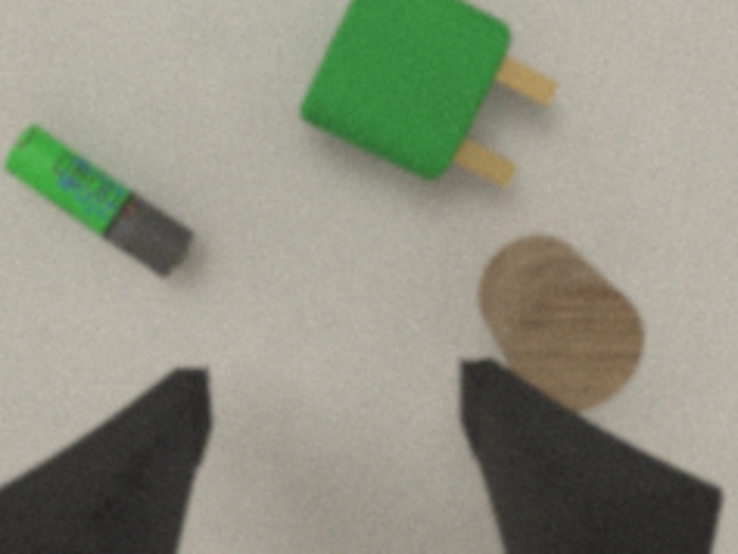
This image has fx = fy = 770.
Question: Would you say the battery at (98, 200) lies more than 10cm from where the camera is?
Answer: Yes

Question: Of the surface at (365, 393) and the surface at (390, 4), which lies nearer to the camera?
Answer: The surface at (390, 4)

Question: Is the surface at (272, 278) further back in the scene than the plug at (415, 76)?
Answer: Yes

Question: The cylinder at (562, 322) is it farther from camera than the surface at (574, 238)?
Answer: No

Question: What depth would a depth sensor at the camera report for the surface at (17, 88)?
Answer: 17.9cm

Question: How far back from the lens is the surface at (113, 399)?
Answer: 20.9cm

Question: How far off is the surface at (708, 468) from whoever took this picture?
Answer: 23.2cm

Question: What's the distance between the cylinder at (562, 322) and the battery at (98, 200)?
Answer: 11.1cm

